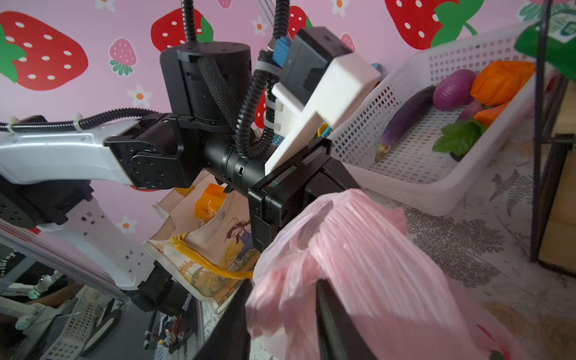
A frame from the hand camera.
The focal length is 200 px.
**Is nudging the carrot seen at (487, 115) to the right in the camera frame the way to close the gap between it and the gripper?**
no

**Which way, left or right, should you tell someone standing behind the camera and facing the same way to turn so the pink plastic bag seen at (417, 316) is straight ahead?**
right

